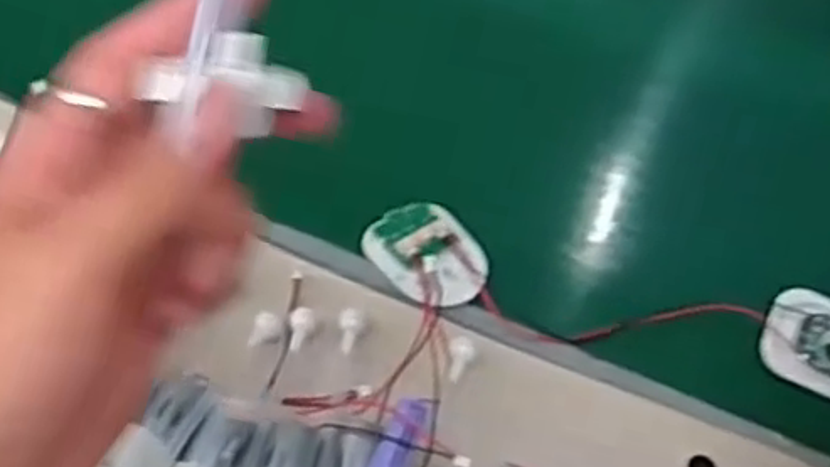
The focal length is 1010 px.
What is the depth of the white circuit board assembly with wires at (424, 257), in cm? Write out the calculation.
Edge pixels: (387, 212), (471, 304)
Physical span ≈ 6.0 cm
Span in pixels = √((471 - 387)² + (304 - 212)²) = 125 px
Depth = focal length · physical span / span in pixels = 1010 · 6.0 / 125 = 48.5 cm
